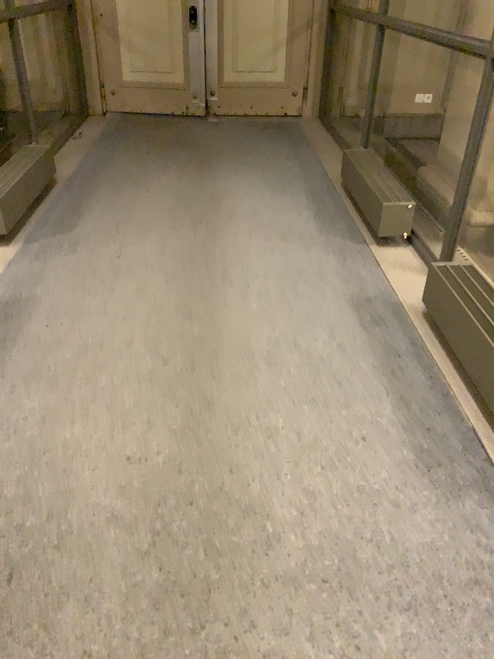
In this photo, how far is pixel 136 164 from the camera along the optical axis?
4648mm

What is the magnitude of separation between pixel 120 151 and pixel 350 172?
2149 mm

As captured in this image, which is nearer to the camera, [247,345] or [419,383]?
[419,383]

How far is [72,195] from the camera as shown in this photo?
13.1 feet

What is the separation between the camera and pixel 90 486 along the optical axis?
176 centimetres

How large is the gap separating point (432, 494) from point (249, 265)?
1.73 m

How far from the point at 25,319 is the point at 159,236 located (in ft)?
3.62

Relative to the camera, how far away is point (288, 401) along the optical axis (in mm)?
2133

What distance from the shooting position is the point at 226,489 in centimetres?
177

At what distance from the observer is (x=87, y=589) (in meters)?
1.47

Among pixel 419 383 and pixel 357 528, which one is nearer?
pixel 357 528

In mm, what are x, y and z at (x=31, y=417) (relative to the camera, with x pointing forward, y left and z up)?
(2033, 802, -353)

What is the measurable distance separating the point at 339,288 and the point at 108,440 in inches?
59.8

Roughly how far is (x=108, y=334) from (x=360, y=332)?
1172mm

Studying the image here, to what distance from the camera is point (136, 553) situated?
5.12 feet

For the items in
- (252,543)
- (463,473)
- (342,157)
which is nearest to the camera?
(252,543)

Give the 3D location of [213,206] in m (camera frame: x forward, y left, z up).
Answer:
(3.91, 0.23, 0.84)

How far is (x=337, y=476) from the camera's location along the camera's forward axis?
71.7 inches

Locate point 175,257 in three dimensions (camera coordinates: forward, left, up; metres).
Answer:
(3.19, 0.42, 0.38)

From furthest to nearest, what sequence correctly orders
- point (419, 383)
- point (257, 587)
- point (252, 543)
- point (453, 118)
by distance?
point (453, 118), point (419, 383), point (252, 543), point (257, 587)

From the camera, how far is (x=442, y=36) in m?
3.00

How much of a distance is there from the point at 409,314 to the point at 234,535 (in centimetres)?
154

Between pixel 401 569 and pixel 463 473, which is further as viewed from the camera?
pixel 463 473
